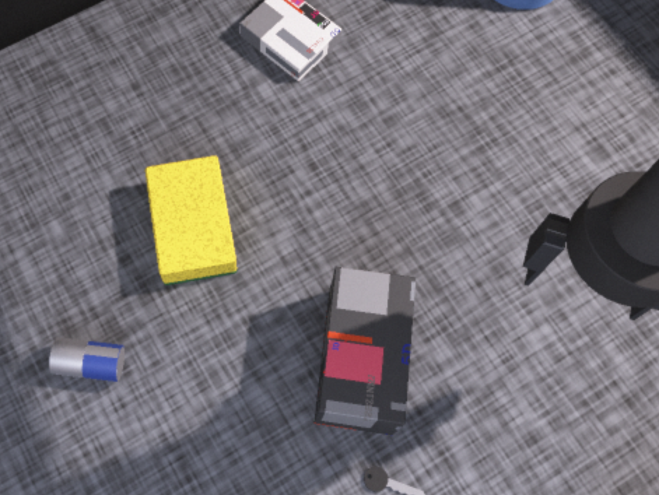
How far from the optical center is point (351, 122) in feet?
2.811

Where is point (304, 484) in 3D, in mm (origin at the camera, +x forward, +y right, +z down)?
(738, -23, 205)

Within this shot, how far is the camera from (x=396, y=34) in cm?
89.5

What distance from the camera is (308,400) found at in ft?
2.498

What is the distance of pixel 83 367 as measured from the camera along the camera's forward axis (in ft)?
2.380

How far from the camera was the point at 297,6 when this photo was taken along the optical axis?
87.0cm

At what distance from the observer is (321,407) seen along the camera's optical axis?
0.684 m

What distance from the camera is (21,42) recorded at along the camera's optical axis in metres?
0.862

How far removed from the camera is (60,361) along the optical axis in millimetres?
724

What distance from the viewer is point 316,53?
0.855 m
